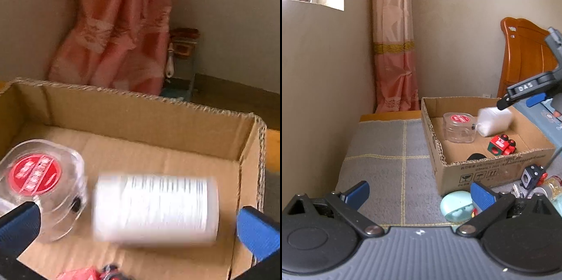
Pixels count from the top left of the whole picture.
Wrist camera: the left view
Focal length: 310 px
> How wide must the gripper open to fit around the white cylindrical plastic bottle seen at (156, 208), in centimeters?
roughly 5.4 cm
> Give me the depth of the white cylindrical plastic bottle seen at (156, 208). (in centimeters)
roughly 21.4 cm
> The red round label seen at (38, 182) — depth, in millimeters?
roughly 227 mm
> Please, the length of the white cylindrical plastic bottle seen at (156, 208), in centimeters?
roughly 9.3 cm
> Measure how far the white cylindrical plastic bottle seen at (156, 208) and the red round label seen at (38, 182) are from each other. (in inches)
roughly 3.6 in
